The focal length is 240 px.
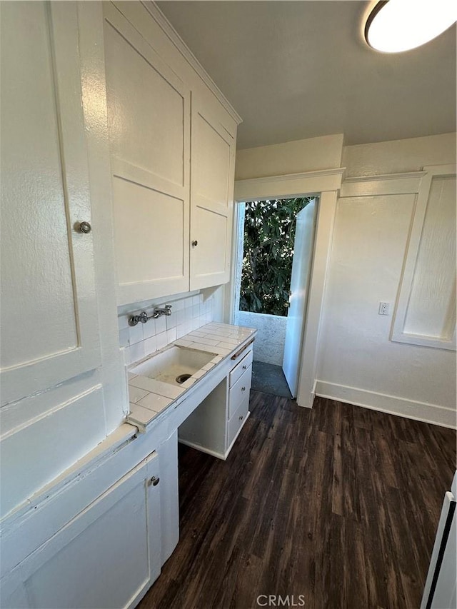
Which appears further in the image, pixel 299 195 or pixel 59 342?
pixel 299 195

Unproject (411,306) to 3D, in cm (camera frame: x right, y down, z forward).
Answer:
(165, 2, 213)

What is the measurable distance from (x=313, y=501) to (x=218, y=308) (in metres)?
1.61

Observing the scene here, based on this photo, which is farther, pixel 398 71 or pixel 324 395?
pixel 324 395

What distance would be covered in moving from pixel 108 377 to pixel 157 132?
1.04 m

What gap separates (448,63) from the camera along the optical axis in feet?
3.84

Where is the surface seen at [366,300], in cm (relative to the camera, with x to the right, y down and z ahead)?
(131, -3, 225)

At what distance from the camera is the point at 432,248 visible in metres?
1.99

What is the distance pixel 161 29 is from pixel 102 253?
105cm

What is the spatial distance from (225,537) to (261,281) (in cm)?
280

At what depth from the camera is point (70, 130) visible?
57cm

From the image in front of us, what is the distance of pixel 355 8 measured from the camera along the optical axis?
93 cm

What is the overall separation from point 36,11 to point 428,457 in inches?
116

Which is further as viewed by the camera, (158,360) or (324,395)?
(324,395)

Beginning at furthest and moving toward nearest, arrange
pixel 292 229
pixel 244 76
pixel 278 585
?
1. pixel 292 229
2. pixel 244 76
3. pixel 278 585

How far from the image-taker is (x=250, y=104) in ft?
5.00

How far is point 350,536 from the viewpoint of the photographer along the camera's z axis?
4.25 feet

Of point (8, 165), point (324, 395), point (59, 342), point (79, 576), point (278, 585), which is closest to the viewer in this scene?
point (8, 165)

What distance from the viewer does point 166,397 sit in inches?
40.4

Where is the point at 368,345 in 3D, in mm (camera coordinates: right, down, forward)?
(1368, 404, 2314)

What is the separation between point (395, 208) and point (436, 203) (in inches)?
11.3

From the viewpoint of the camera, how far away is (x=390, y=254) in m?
2.11

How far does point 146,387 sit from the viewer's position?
1.10 meters
